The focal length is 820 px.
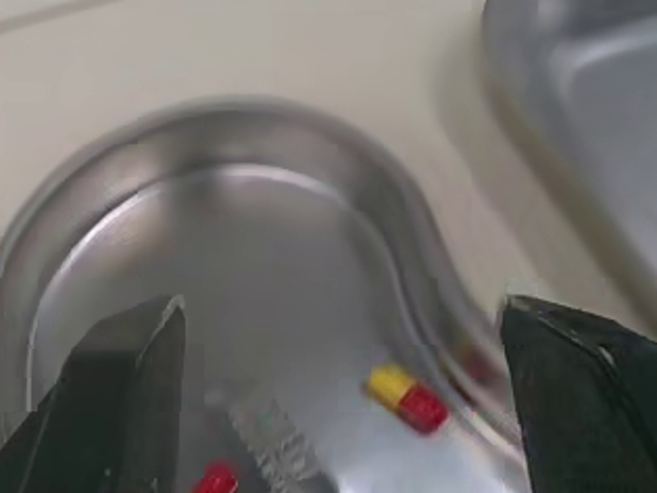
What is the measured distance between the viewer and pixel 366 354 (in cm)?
20.0

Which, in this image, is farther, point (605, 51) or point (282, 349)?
point (605, 51)

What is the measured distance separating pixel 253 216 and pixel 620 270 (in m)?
0.097

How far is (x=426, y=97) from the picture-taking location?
0.252 metres

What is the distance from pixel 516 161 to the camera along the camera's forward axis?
23.9 centimetres

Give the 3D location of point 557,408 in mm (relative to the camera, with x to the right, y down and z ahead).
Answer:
(24, 17, 88)

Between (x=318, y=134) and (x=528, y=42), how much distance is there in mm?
69

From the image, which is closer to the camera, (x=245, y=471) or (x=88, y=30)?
(x=245, y=471)

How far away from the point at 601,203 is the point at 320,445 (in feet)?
0.293

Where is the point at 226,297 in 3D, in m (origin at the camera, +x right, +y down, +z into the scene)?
(-0.026, 0.013, 0.207)

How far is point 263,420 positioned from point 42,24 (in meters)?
0.163

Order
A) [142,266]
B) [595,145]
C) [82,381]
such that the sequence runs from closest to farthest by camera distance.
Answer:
[82,381] < [142,266] < [595,145]

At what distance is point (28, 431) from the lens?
7.1 cm

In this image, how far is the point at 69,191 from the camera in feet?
0.674

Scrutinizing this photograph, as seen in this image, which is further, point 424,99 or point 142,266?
point 424,99

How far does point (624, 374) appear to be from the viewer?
0.250 feet

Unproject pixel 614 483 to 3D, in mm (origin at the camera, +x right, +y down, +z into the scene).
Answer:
(25, 21, 74)

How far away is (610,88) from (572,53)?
1.6 centimetres

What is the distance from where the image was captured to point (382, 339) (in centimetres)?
20.3

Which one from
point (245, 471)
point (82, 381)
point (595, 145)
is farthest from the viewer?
point (595, 145)

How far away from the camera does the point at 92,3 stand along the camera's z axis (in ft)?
0.910

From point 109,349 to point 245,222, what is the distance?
0.459 feet

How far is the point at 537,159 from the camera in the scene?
9.44 inches
